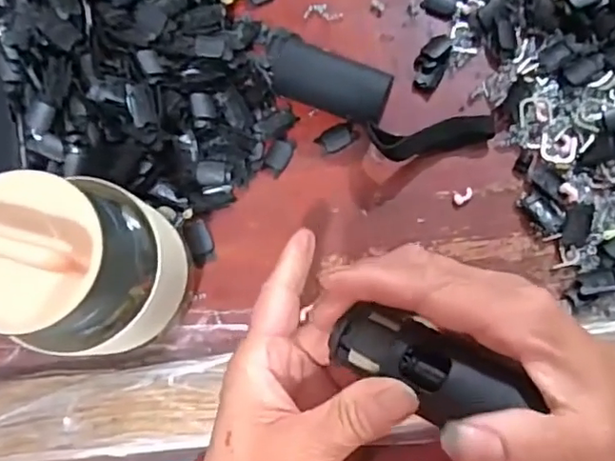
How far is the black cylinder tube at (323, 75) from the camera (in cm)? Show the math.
Edge pixels: (268, 55), (387, 101)
Physical size ≈ 7.1 cm
Apparent size = √((387 − 268)² + (101 − 55)²) = 128 px
Focal length ≈ 580 px
Distance from the camera = focal length × physical size ÷ apparent size = 580 × 7.1 ÷ 128 = 32.2 cm
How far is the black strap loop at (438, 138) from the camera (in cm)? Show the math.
Edge pixels: (372, 143), (495, 132)
Physical size ≈ 6.8 cm
Apparent size = √((495 − 372)² + (143 − 132)²) = 123 px
Distance from the camera = focal length × physical size ÷ apparent size = 580 × 6.8 ÷ 123 = 32.1 cm
